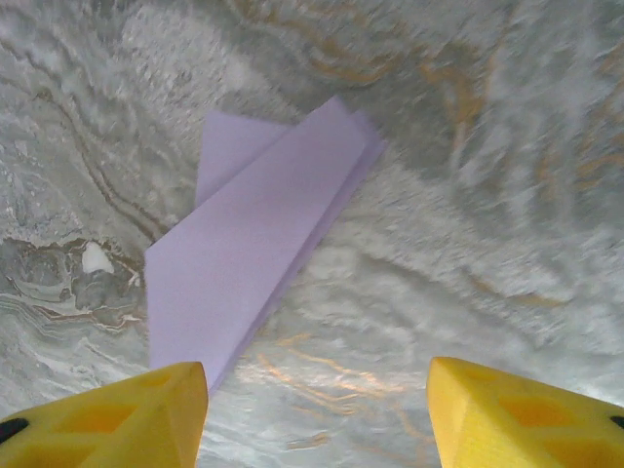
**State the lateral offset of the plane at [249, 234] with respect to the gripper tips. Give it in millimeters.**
Looks like 31 millimetres left.

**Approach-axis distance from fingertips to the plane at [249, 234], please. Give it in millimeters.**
Roughly 91 millimetres ahead of the tips.

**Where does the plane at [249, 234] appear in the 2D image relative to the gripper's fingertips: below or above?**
In the 2D image, the plane at [249, 234] is above the gripper's fingertips.

